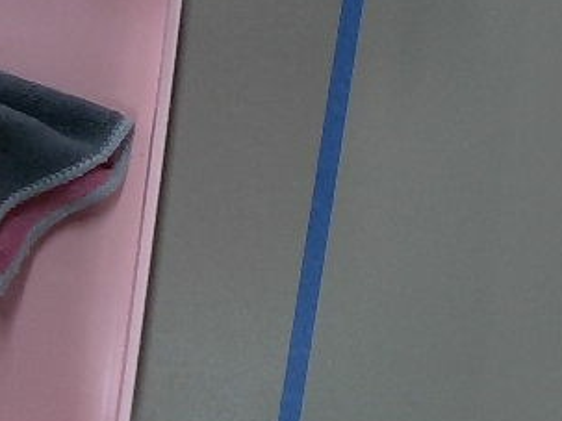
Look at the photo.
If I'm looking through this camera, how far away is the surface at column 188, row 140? About 0.401 m
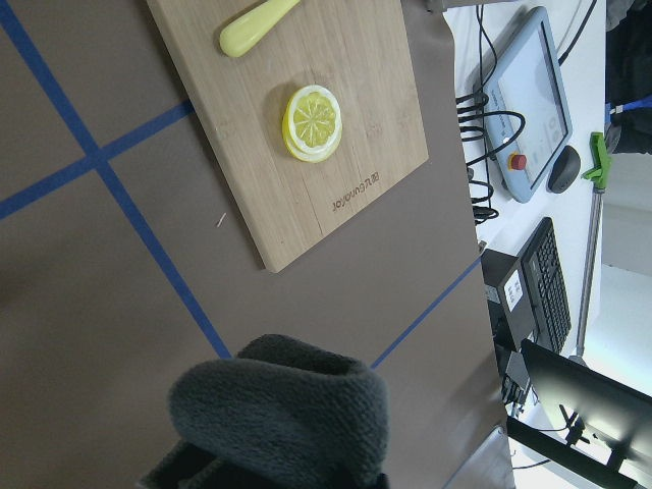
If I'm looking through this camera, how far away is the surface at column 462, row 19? About 0.703 m
